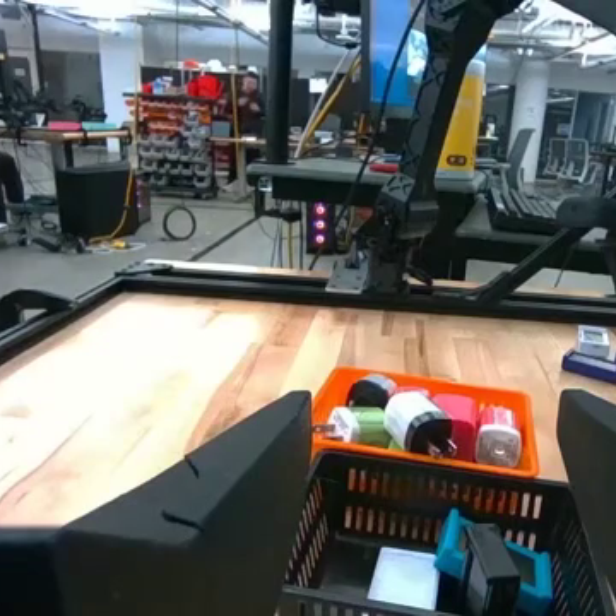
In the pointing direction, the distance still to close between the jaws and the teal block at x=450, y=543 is 14 cm.
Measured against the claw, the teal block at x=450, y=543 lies right.
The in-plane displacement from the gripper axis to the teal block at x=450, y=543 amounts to 2 cm to the right and 16 cm down.
